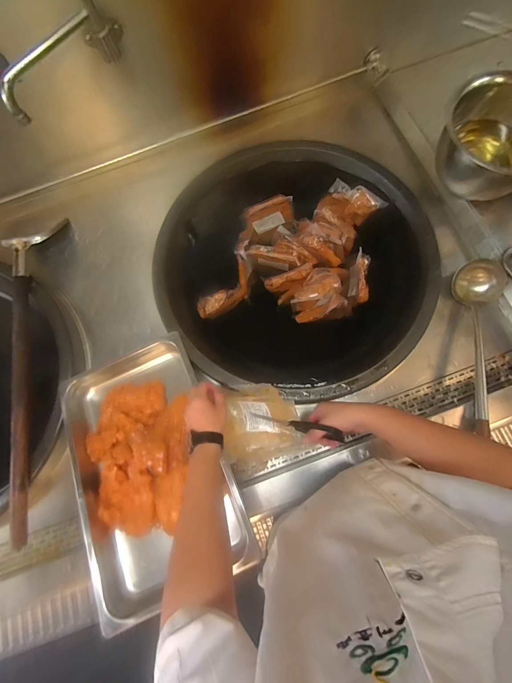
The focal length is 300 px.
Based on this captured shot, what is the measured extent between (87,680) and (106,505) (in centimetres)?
179.0

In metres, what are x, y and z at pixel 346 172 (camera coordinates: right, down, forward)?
(0.264, -0.493, 0.872)

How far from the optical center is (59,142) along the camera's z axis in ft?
3.167

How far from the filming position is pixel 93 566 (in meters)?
0.602

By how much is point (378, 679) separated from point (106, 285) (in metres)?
0.948

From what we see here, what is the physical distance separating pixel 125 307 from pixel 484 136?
1.102m

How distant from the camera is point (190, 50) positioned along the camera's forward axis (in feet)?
2.598

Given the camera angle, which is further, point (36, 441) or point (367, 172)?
point (367, 172)

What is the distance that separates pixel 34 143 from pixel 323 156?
0.906 metres

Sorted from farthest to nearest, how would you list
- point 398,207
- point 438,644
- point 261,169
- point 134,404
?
point 261,169 > point 398,207 > point 134,404 > point 438,644

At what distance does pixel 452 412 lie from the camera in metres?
0.705

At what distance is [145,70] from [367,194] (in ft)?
2.261

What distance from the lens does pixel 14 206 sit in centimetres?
99.9

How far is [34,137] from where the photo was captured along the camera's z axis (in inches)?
36.56

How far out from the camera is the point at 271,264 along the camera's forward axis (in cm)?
87.2

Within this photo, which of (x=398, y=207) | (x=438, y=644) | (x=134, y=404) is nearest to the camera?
(x=438, y=644)

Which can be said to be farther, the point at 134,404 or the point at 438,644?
the point at 134,404

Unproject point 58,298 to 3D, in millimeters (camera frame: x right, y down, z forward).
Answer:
(-571, -126, 862)

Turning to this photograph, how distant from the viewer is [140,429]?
0.716 meters

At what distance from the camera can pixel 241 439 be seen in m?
0.729

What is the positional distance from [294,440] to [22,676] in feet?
6.639

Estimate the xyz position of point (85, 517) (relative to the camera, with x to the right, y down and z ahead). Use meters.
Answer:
(-0.368, 0.379, 0.644)
